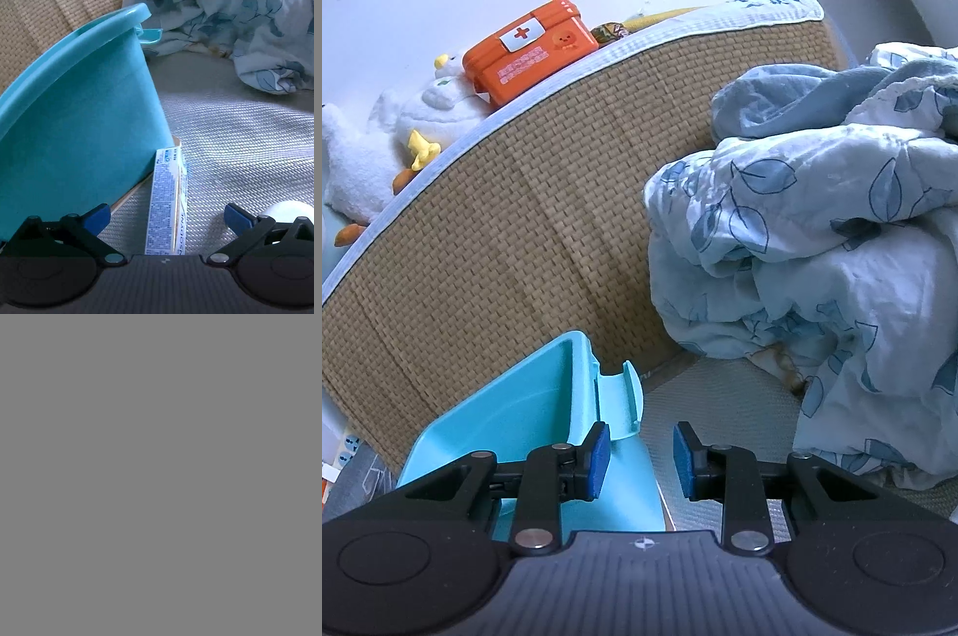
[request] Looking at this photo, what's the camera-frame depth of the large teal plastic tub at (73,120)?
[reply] 107 mm
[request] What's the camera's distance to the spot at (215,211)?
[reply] 148 mm
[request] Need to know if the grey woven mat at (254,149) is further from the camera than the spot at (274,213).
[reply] yes
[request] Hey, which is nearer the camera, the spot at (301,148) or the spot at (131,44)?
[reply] the spot at (131,44)
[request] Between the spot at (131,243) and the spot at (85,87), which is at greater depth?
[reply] the spot at (131,243)
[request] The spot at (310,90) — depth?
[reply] 173 mm
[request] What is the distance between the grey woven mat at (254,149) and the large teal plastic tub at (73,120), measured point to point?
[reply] 165 mm
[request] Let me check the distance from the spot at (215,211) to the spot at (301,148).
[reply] 113 mm
